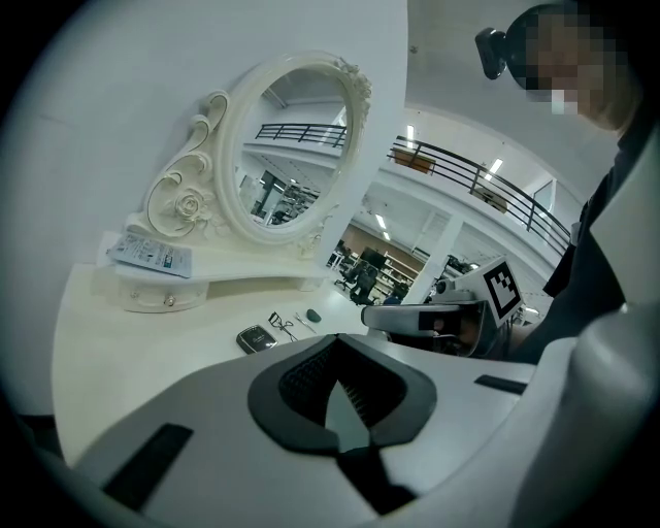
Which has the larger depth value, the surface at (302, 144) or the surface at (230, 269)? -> The surface at (302, 144)
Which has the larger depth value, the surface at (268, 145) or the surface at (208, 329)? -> The surface at (268, 145)
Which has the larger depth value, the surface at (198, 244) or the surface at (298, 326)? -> The surface at (298, 326)
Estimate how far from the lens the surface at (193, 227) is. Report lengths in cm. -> About 28.7 centimetres
